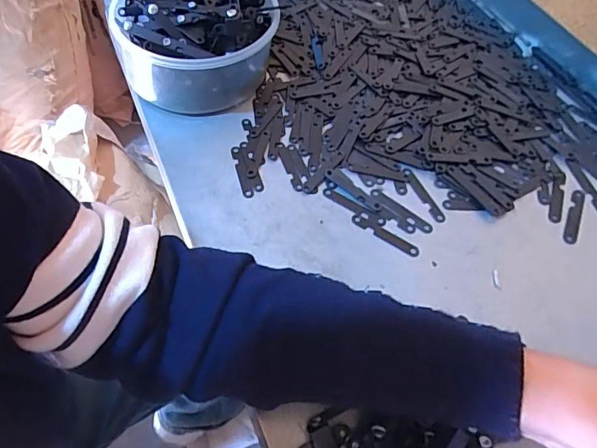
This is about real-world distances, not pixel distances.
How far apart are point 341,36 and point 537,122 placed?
19.5 centimetres

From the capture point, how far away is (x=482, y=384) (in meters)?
0.25

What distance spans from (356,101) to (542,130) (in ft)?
0.52

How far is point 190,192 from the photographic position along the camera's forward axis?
371 mm

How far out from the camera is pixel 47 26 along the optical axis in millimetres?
951

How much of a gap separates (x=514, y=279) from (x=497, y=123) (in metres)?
0.14

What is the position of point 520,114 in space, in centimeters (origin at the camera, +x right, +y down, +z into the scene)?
(19.2, -10.2, 45.5)

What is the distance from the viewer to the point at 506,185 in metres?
0.41

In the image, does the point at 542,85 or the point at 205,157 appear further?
the point at 542,85

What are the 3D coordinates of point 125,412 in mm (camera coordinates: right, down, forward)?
(-195, 204, 524)

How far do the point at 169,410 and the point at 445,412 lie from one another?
652mm

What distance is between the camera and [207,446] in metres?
0.91

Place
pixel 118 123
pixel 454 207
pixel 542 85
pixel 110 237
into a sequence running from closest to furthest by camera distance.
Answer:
1. pixel 110 237
2. pixel 454 207
3. pixel 542 85
4. pixel 118 123

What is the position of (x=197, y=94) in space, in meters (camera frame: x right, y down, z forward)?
(-0.089, -0.115, 0.393)

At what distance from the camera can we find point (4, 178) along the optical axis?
202 millimetres

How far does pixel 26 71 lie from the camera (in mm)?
971

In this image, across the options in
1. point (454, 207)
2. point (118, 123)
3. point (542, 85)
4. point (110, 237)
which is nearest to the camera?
point (110, 237)

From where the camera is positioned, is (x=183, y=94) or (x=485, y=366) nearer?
(x=485, y=366)

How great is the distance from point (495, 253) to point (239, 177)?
0.20 m

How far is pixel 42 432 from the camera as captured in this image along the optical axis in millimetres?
270

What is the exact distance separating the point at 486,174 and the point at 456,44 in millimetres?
167

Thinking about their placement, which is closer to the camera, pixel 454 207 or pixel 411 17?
pixel 454 207

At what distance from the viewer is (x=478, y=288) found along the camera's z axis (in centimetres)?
37.1
